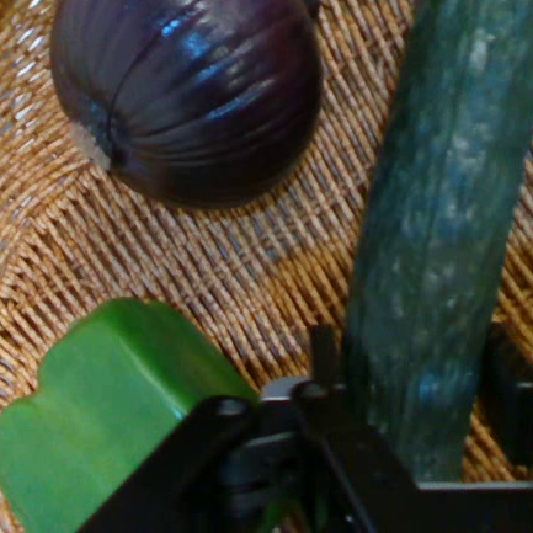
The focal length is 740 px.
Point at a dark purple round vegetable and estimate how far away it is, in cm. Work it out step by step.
Position in the image: (186, 64)
Edges: (53, 75), (320, 75)
Size in pixels = 320 − 53 = 267 px
True size ≈ 7.0 cm
Depth = focal length × true size ÷ size in pixels = 740 × 7.0 ÷ 267 = 19.4 cm
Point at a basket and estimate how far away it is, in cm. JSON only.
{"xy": [5, 236], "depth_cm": 27.1}
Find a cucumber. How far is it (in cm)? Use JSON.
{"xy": [481, 46], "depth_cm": 16.0}
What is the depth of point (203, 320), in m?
0.255
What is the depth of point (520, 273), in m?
0.223
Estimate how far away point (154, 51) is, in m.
0.178
